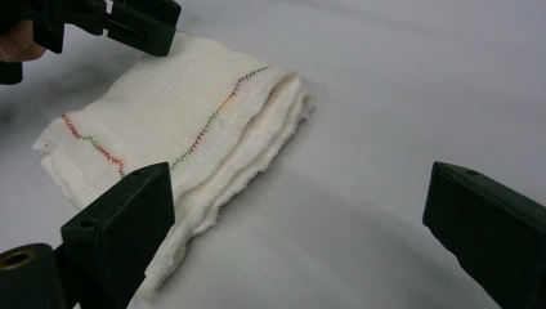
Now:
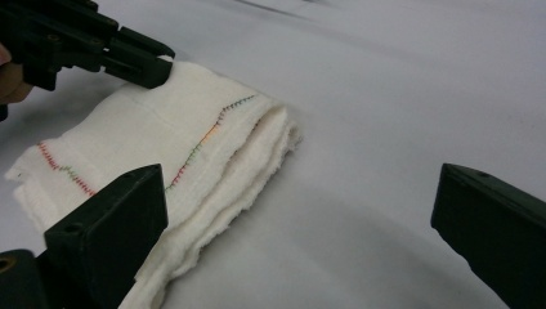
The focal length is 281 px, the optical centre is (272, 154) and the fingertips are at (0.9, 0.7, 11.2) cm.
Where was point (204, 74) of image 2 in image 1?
[218, 48]
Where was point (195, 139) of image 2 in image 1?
[212, 108]
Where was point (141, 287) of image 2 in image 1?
[164, 242]
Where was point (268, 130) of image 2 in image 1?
[282, 97]
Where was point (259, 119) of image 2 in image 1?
[273, 88]
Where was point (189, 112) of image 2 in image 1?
[206, 84]
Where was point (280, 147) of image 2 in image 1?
[294, 113]
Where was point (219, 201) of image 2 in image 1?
[236, 163]
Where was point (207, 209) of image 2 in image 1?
[225, 170]
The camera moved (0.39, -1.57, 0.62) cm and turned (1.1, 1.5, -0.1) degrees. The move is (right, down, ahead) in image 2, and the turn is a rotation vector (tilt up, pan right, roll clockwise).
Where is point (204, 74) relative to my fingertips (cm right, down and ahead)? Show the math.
In image 1: (218, 48)
Lens distortion: small
Without the rotation = (218, 48) rotated by (-1.1, -1.5, 0.1) degrees = (211, 53)
Disparity in y = 53 − 74 = -21 px
Pixels from centre = 53 − 154 = -101 px
Depth = (focal length × move down − pixels from centre × move ahead) ÷ disparity = (281 × (-1.57) − (-101) × 0.62) ÷ (-21) = (-441.17 − (-62.62)) ÷ (-21) = -378.55 ÷ (-21) = 18.0 cm
Right of the camera = (x − centre x) × depth ÷ focal length = (204 − 272) × 18.0 ÷ 281 = -4.4 cm
Down from the camera = (y − centre y) × depth ÷ focal length = (74 − 154) × 18.0 ÷ 281 = -5.1 cm
Offset = (right, down, depth) − fingertips = (-4.4, -5.1, 18.0) − (0.9, 0.7, 11.2) = (-5.3, -5.8, 6.8) cm
Between the fingers? no
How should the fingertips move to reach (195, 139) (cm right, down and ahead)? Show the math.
In image 1: (212, 108)
Lens distortion: small
Without the rotation = (212, 108) rotated by (-1.1, -1.5, 0.1) degrees = (205, 113)
Disparity in y = 113 − 139 = -26 px
Pixels from centre = 113 − 154 = -41 px
Depth = (focal length × move down − pixels from centre × move ahead) ÷ disparity = (281 × (-1.57) − (-41) × 0.62) ÷ (-26) = (-441.17 − (-25.42)) ÷ (-26) = -415.75 ÷ (-26) = 16.0 cm
Right of the camera = (x − centre x) × depth ÷ focal length = (195 − 272) × 16.0 ÷ 281 = -4.4 cm
Down from the camera = (y − centre y) × depth ÷ focal length = (139 − 154) × 16.0 ÷ 281 = -0.9 cm
Offset = (right, down, depth) − fingertips = (-4.4, -0.9, 16.0) − (0.9, 0.7, 11.2) = (-5.3, -1.6, 4.8) cm
Between the fingers? no
